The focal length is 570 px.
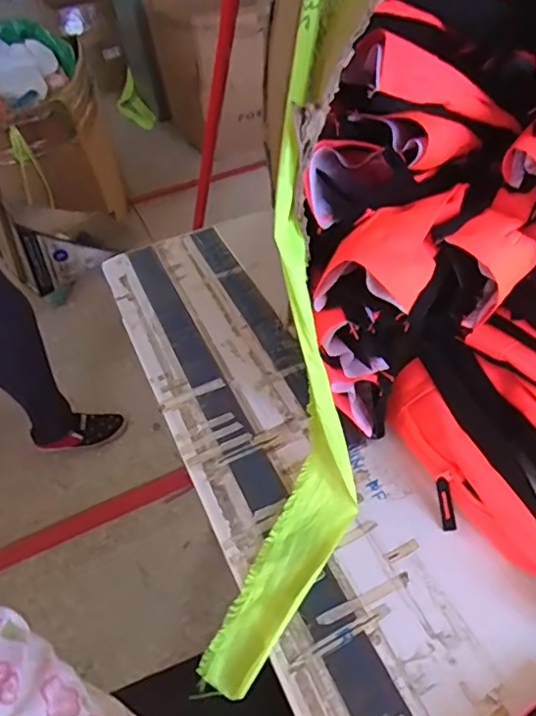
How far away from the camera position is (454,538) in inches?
19.23

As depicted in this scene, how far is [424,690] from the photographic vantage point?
1.366 ft

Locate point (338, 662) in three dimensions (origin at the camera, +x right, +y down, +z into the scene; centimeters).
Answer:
(5.4, 23.2, 43.6)

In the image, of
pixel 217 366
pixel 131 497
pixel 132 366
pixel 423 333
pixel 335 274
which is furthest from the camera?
pixel 132 366

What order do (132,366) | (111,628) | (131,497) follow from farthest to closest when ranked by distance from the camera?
(132,366), (131,497), (111,628)

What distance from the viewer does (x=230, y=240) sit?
2.733 feet

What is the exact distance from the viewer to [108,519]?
1388 mm

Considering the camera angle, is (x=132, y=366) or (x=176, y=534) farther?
(x=132, y=366)

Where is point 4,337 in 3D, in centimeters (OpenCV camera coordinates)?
(-56.3, -4.3, 128.9)

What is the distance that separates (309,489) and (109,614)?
0.887 m

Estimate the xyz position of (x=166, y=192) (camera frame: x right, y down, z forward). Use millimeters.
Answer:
(-415, -679, 2393)

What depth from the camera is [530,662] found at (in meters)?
0.413

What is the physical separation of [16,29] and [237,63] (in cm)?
71.0

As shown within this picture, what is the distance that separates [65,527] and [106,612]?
0.799ft

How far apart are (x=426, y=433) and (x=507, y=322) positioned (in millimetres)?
146

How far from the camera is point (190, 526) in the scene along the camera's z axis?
52.77 inches

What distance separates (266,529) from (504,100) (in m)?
0.539

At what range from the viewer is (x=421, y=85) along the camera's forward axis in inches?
20.26

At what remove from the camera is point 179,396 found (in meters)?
0.640

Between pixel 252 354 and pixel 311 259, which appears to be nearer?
pixel 311 259

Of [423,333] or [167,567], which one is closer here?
[423,333]

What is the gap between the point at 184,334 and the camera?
699mm

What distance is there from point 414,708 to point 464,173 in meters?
0.536
